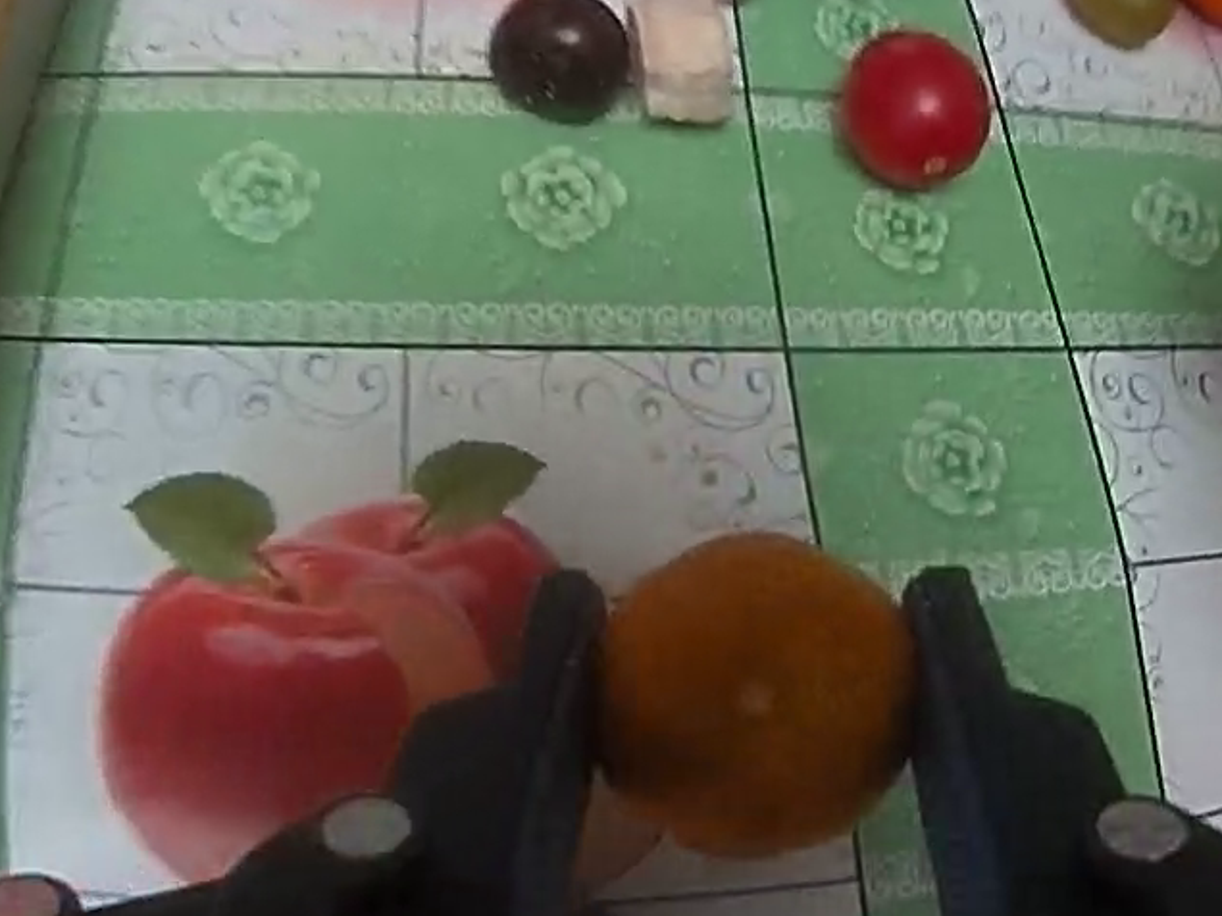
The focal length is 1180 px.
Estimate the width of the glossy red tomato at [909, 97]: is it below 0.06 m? yep
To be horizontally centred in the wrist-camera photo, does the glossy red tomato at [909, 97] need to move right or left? left
